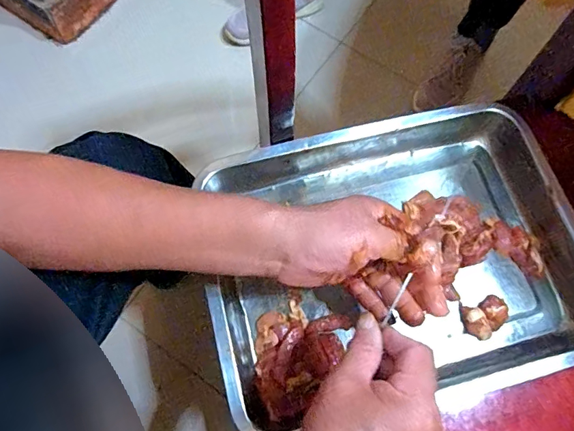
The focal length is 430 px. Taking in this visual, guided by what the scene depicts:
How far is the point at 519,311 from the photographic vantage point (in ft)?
1.354

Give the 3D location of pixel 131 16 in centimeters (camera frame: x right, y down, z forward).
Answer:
(-38.6, -49.3, 105.5)

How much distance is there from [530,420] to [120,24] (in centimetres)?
112.3

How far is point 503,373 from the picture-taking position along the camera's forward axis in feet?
1.174

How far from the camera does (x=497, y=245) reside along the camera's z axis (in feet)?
1.396

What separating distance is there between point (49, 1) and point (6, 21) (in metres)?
0.224

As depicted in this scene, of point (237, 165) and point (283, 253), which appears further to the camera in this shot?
point (237, 165)

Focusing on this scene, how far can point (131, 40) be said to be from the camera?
3.402 ft

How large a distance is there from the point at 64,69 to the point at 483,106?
3.356ft

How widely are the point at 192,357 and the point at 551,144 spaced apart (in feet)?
2.265

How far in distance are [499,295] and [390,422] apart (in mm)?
228

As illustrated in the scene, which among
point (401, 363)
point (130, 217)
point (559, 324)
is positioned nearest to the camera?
point (401, 363)

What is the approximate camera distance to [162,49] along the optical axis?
3.408ft

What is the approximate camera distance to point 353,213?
0.296 meters

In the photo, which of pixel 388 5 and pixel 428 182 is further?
pixel 388 5

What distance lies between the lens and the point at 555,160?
51.7cm

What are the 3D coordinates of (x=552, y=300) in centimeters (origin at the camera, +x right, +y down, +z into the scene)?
(26.0, 8.3, 41.6)

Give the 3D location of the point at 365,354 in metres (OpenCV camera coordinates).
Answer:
(0.052, 0.092, 0.282)

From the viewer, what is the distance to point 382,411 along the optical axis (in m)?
0.249

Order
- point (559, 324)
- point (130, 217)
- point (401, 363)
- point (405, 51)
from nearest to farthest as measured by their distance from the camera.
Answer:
point (401, 363) → point (130, 217) → point (559, 324) → point (405, 51)

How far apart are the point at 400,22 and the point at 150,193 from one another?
2.999 feet

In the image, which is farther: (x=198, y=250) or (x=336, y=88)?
(x=336, y=88)

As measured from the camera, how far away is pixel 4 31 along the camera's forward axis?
106.7cm
